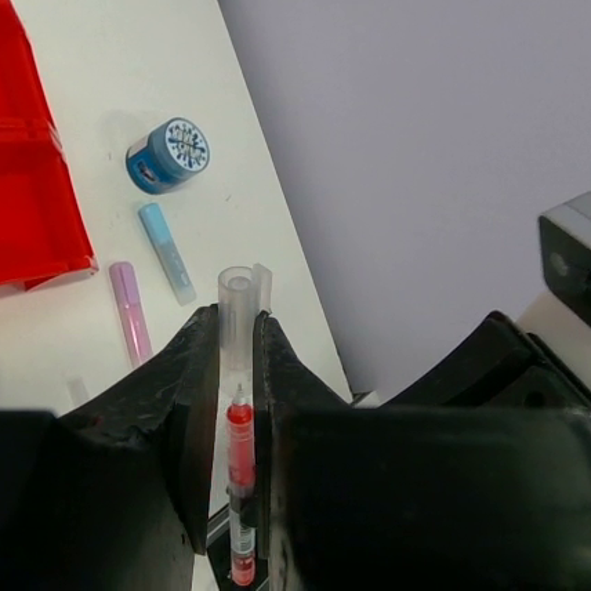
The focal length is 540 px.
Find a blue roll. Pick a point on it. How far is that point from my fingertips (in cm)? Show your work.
Where the fingertips would meet: pixel (235, 325), depth: about 14.9 cm
Blue roll: pixel (167, 155), depth: about 56.3 cm
Ahead = object depth - fingertip depth = 56.3 - 14.9 = 41.4 cm
Right of the fingertips: about -8.8 cm
Down from the fingertips: about -13.0 cm
Total distance = sqrt(ahead^2 + right^2 + down^2) = sqrt(41.4^2 + (-8.8)^2 + (-13.0)^2) = 44.3 cm
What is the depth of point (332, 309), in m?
0.85
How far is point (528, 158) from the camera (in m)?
0.65
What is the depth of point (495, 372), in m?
0.20
